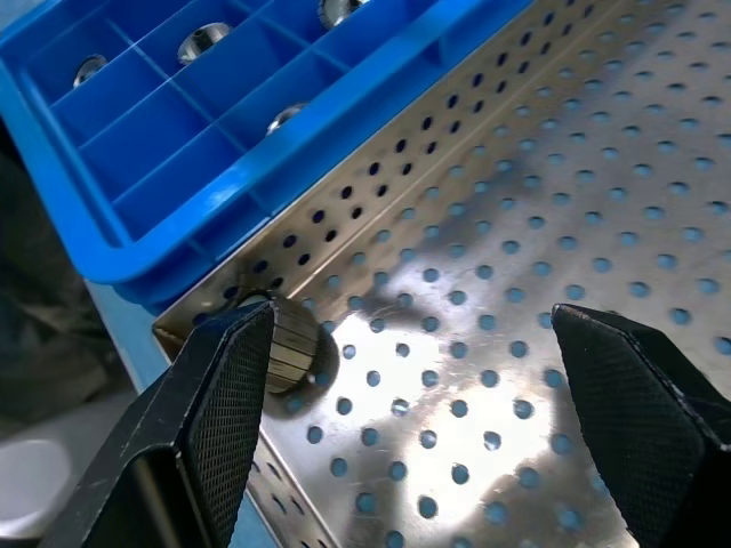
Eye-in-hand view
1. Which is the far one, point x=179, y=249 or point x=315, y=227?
Point x=315, y=227.
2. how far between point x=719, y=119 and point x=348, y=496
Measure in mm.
203 mm.
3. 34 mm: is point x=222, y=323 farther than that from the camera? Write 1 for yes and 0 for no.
1
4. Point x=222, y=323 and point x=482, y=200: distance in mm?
136 mm.
